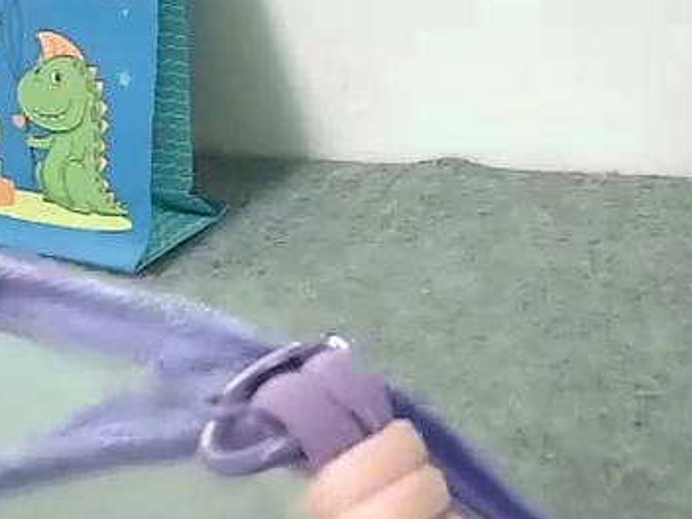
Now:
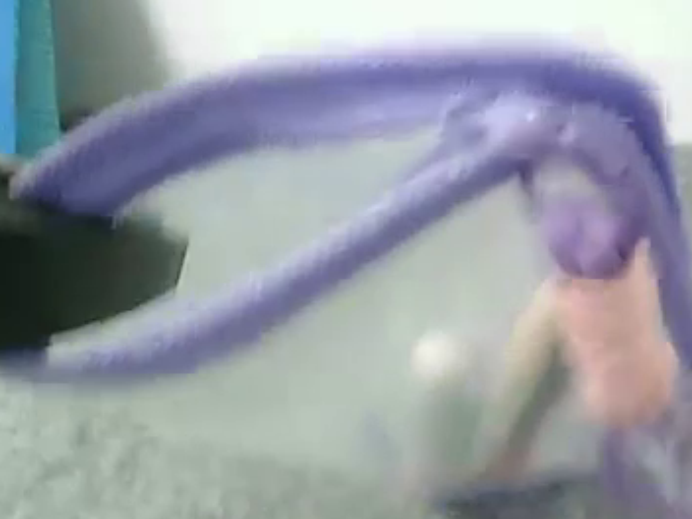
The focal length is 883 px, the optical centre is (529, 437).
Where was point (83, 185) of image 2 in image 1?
moved
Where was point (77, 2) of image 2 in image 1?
[215, 49]
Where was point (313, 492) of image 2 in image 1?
out of view
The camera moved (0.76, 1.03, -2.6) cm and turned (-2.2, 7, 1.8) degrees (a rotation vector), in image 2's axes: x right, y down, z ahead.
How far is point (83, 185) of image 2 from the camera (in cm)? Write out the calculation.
Match in image 1: it moved, so can't triangulate
Depth by eye ≈ 16.2 cm
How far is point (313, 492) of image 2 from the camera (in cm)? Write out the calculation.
Match in image 1: out of view, so can't triangulate
Depth by eye ≈ 35.8 cm
